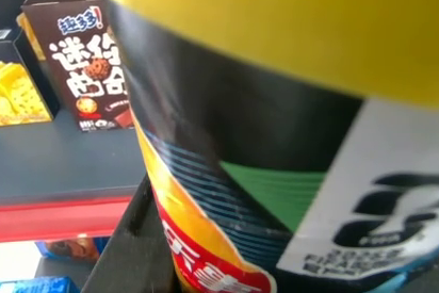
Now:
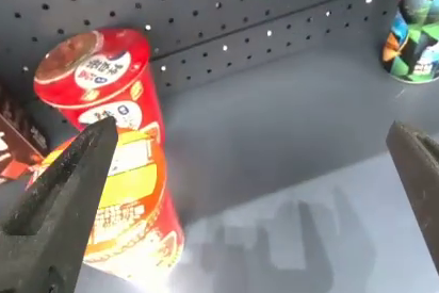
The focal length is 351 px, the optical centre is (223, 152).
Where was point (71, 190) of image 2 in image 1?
on the gripper
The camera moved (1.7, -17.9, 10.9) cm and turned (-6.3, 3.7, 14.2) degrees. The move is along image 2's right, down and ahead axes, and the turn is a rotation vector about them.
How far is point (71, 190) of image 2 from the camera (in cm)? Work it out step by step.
Same point in image 1: it moves with the camera, so can't triangulate
Estimated depth ≈ 8.6 cm
